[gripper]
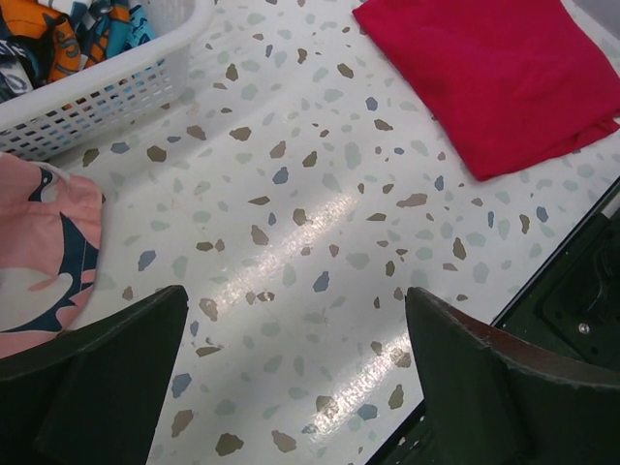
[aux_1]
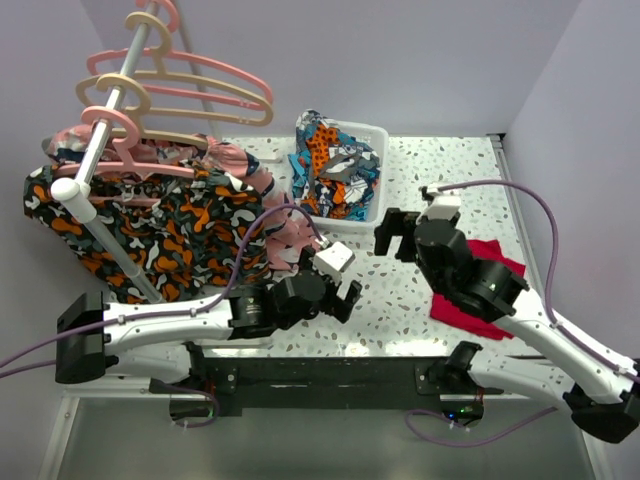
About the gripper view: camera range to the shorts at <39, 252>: 27.3 centimeters
